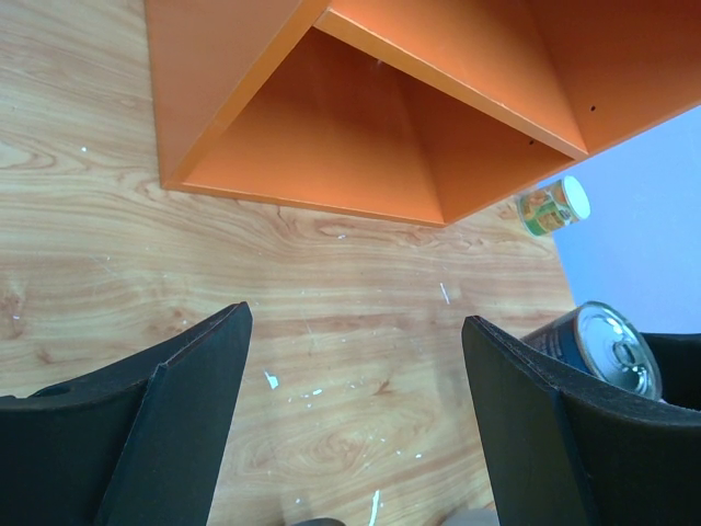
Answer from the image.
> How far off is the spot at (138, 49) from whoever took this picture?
33.8 cm
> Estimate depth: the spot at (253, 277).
34.0 cm
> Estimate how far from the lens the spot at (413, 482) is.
37.8 cm
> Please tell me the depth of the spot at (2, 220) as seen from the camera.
24.3 cm
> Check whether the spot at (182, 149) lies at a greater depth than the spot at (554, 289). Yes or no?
no
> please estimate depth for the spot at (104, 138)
29.7 cm
